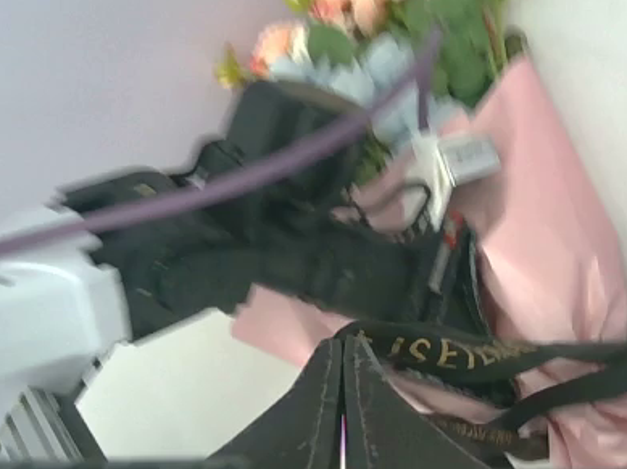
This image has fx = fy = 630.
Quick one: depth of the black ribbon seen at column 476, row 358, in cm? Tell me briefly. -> The black ribbon seen at column 476, row 358 sits 36.0 cm from the camera.
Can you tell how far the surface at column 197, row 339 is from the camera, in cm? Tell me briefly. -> Measured from the camera, the surface at column 197, row 339 is 61.0 cm away.
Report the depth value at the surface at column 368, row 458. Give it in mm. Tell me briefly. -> In this image, the depth of the surface at column 368, row 458 is roughly 78 mm.
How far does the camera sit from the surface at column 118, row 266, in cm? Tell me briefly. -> Measured from the camera, the surface at column 118, row 266 is 29.2 cm away.
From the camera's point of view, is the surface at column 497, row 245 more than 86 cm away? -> No
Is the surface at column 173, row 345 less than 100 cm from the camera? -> Yes
